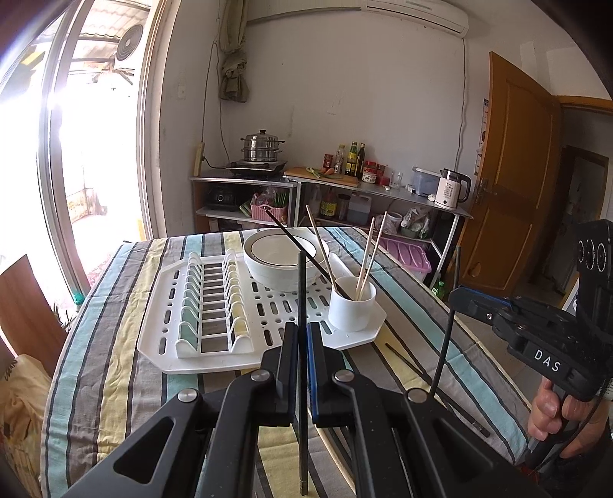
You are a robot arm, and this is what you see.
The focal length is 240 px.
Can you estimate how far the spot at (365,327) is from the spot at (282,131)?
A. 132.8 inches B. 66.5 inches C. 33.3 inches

B

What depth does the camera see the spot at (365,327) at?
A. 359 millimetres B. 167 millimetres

A

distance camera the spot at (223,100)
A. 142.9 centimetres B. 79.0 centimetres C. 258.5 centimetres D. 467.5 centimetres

A

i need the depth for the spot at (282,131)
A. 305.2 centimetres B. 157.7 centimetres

B

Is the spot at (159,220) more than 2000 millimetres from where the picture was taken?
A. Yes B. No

B

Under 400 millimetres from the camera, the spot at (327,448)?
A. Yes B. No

A

